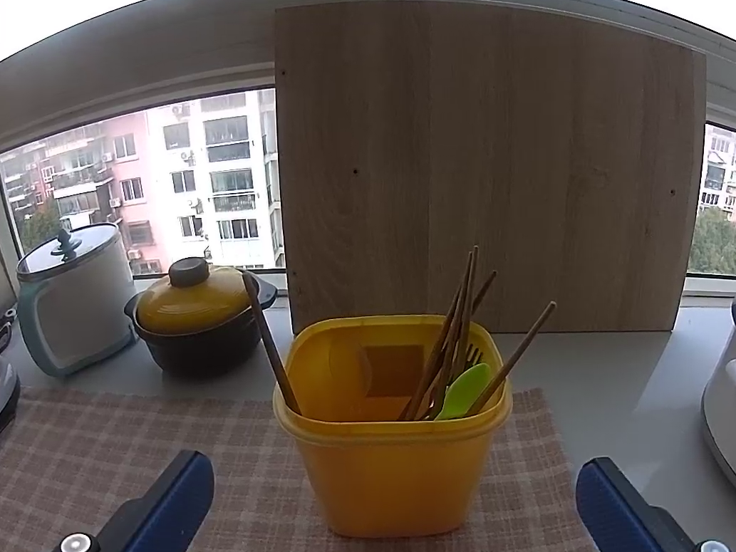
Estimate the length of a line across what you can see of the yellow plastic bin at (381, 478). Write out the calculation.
Physical size: about 16.9 cm
Edges: (388, 316), (398, 536)
Size in pixels = sqrt((398 - 388)^2 + (536 - 316)^2) = 220 px
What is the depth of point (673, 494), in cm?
33.2
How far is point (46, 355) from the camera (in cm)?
42.8
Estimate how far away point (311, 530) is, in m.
0.33
